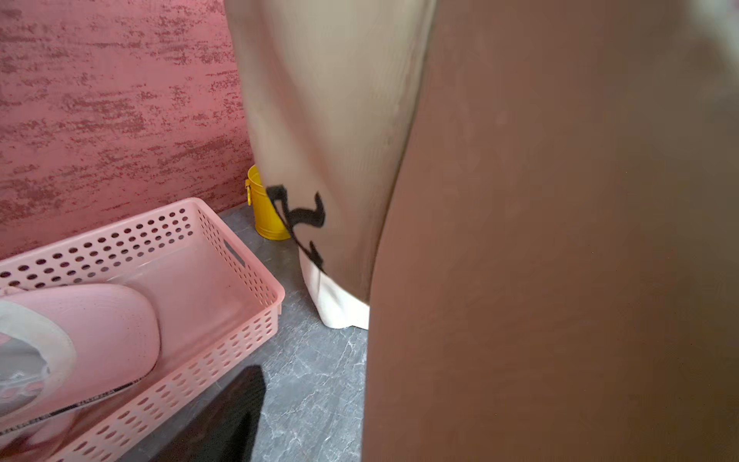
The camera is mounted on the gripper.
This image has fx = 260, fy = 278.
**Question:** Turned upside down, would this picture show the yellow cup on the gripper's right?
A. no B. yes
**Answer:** B.

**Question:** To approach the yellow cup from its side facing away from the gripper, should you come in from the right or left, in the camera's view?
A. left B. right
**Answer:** A.

